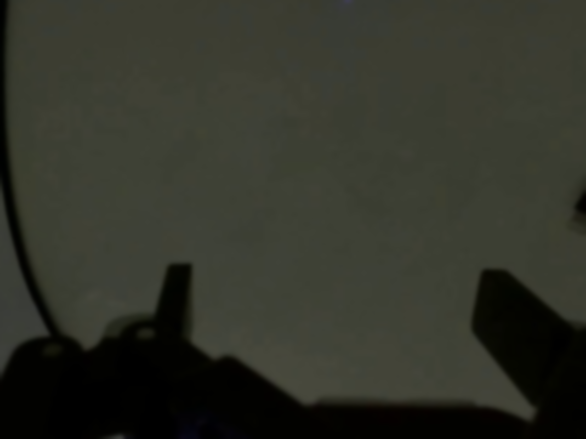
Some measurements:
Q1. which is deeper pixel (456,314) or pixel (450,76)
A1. pixel (456,314)

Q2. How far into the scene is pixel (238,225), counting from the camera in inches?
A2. 8.7 inches

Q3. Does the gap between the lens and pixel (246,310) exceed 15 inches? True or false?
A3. false

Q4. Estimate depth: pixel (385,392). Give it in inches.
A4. 9.4 inches

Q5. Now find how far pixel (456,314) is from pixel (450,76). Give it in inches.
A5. 3.7 inches

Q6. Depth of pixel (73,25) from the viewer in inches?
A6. 8.0 inches

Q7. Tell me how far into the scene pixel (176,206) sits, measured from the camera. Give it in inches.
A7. 8.8 inches

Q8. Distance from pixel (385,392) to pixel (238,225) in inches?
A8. 4.0 inches

